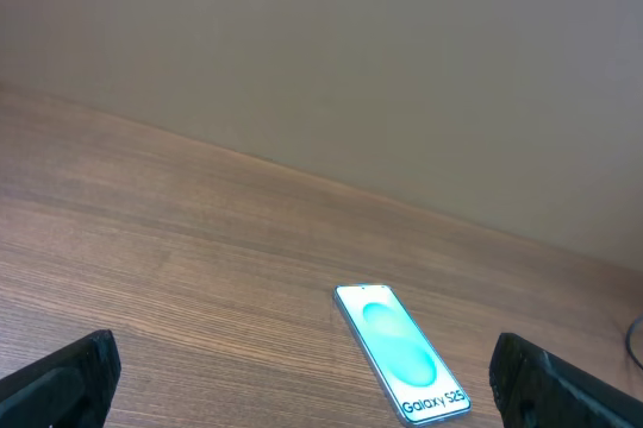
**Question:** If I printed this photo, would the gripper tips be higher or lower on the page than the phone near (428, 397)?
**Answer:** In the photo, the gripper tips appear higher than the phone near (428, 397).

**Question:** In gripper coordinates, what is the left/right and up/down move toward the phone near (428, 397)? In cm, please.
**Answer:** Shift 9.5cm right and 19.6cm down.

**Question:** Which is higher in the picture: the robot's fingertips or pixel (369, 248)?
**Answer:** Pixel (369, 248) is higher in the picture.

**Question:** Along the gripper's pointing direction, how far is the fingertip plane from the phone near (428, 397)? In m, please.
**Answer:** The phone near (428, 397): 0.143m.

